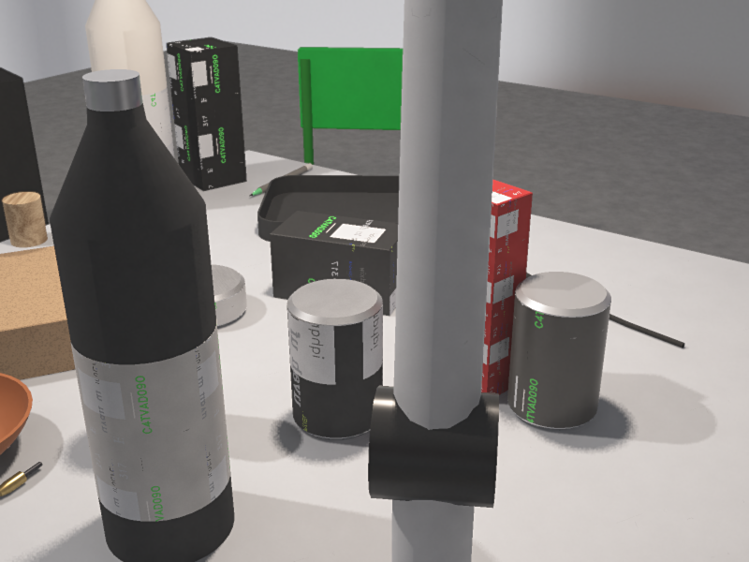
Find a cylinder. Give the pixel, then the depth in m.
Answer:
[24, 219], 1.034 m

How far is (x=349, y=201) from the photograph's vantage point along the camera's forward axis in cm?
117.2

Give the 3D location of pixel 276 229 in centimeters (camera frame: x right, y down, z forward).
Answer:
(-10.0, -5.2, 90.4)

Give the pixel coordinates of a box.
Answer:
[208, 111]

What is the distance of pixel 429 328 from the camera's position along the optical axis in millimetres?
395

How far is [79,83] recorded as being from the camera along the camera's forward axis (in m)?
5.68

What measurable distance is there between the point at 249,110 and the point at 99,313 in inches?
186.14

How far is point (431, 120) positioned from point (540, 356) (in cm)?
35.4

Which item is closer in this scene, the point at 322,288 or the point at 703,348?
the point at 322,288

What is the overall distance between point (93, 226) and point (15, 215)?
24.24 inches

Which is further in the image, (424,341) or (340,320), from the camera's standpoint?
(340,320)

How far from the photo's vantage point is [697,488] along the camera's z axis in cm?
64.8

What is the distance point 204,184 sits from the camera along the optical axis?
1.22 metres

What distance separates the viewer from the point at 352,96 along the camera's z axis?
2.47m

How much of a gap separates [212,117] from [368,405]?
621 mm

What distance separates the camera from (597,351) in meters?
0.69

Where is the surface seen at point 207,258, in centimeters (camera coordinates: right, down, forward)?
(-9.9, -1.4, 52.4)

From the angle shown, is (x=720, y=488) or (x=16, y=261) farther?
(x=16, y=261)

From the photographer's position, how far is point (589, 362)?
0.69 m
